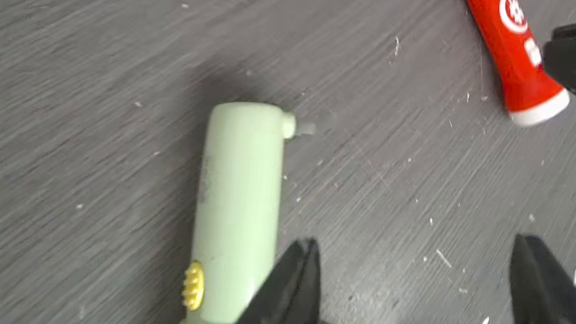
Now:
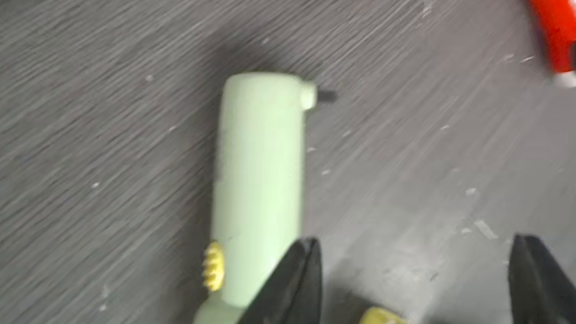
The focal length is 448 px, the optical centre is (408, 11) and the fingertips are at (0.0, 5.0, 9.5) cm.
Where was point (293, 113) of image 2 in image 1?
[274, 141]
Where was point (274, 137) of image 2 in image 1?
[256, 163]
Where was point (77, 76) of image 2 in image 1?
[69, 100]
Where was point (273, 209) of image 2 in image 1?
[253, 231]
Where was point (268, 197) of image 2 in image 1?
[249, 219]
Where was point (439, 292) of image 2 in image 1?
[399, 318]
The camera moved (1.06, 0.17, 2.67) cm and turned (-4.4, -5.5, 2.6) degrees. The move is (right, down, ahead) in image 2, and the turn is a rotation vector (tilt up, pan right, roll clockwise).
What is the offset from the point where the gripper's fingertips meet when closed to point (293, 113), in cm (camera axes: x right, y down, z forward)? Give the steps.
Match in image 1: (274, 141)
Lens distortion: small
Without the rotation = (274, 141) rotated by (4.4, 5.5, -2.6) degrees = (327, 107)
Shift in x = 327 − 293 = 34 px
Pixels from centre = 327 − 408 = -81 px
Depth = (focal length × move right − pixels from centre × move ahead) / shift = (448 × 1.06 − (-81) × 2.67) / 34 = (474.88 − (-216.27)) / 34 = 691.15 / 34 = 20.3 cm
Right of the camera ≈ -5.3 cm
Down from the camera ≈ 4.4 cm
From the fingertips = (right, down, depth) − fingertips = (-5.3, 4.4, 20.3) − (0.0, 5.0, 9.5) = (-5.3, -0.6, 10.8) cm
Would closing now pinch that exact spot? no
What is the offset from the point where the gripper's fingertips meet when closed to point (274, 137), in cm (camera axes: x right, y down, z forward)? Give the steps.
Match in image 1: (256, 163)
Lens distortion: small
Without the rotation = (256, 163) rotated by (4.4, 5.5, -2.6) degrees = (311, 128)
Shift in x = 311 − 274 = 37 px
Pixels from centre = 311 − 408 = -97 px
Depth = (focal length × move right − pixels from centre × move ahead) / shift = (448 × 1.06 − (-97) × 2.67) / 37 = (474.88 − (-258.99)) / 37 = 733.87 / 37 = 19.8 cm
Right of the camera ≈ -6.0 cm
Down from the camera ≈ 5.3 cm
From the fingertips = (right, down, depth) − fingertips = (-6.0, 5.3, 19.8) − (0.0, 5.0, 9.5) = (-6.0, 0.3, 10.3) cm
Would closing now pinch that exact spot? no
